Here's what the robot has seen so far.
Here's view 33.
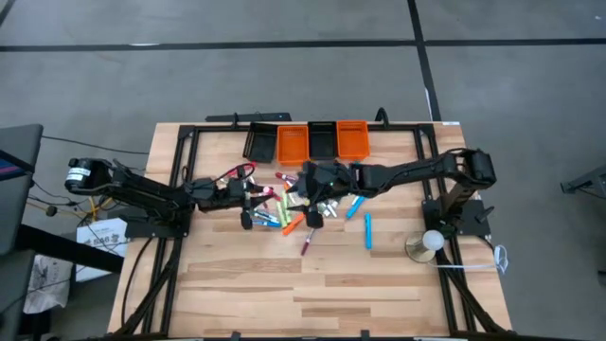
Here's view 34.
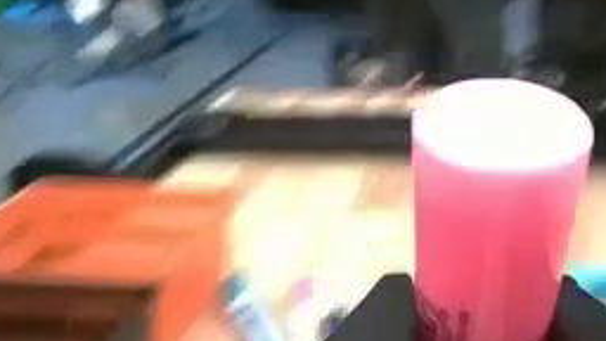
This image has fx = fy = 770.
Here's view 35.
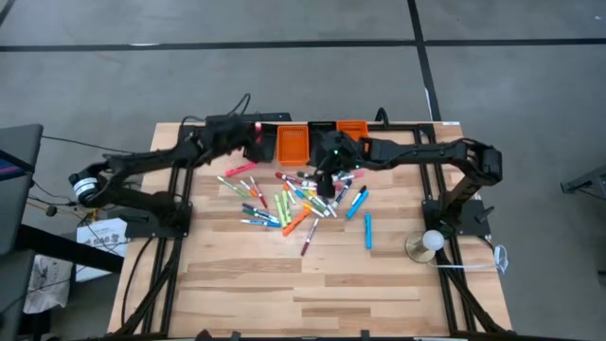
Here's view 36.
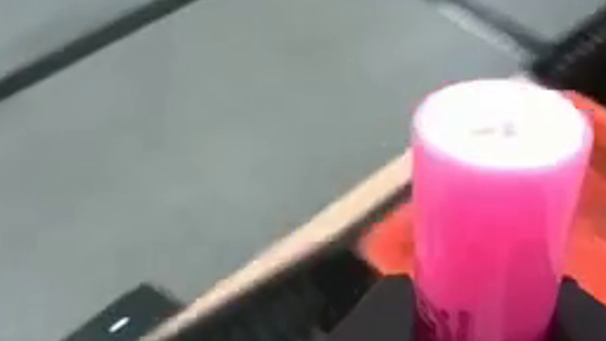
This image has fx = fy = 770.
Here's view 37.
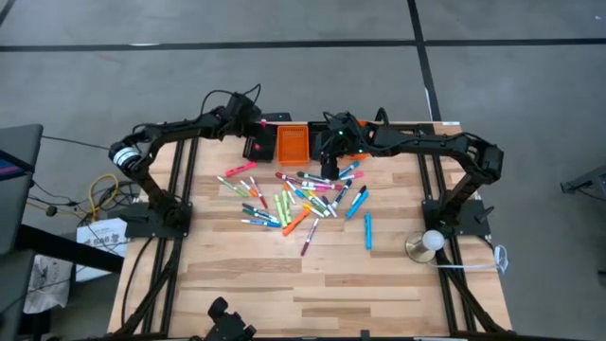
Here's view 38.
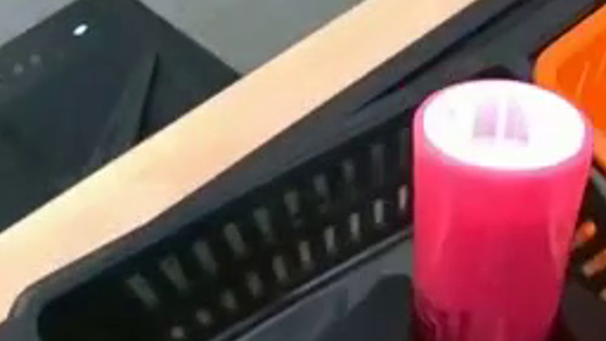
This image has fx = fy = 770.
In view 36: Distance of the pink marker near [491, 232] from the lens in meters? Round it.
0.07 metres
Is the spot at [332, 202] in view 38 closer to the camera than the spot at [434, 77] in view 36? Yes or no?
yes
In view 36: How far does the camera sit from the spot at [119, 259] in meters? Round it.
1.42 metres
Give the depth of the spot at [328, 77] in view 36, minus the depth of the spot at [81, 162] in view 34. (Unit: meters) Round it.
1.07 metres
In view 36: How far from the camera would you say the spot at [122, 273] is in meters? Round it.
1.40 metres
